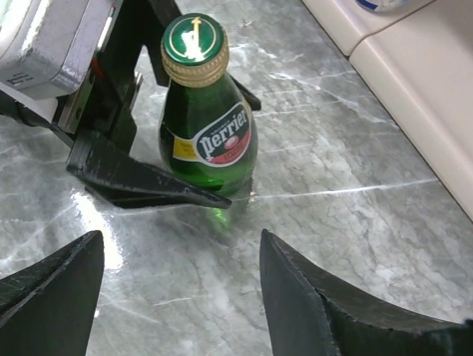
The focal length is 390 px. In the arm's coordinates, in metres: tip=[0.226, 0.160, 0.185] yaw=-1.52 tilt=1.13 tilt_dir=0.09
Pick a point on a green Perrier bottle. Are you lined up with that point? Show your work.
Green Perrier bottle: at (209, 142)
Spot straight below the gripper: (210, 270)
Gap right in the image ~ 0.009 m
Gap up in the image ~ 0.060 m
Image right, in the arm's axes = (cos(yaw), sin(yaw)) = (cos(-1.52), sin(-1.52)) = (0.051, -0.999)
Image up, in the arm's axes = (-sin(yaw), cos(yaw)) = (0.999, 0.051)
Move = gap right * image right + gap up * image up = 0.009 * (0.051, -0.999) + 0.060 * (0.999, 0.051) = (0.060, -0.006) m
Goal = tip + move = (0.226, 0.160) + (0.060, -0.006) = (0.286, 0.154) m
Length of the move = sqrt(0.060**2 + (-0.006)**2) = 0.060 m
Lined up (within 0.02 m)? 0.060 >= 0.02, so no
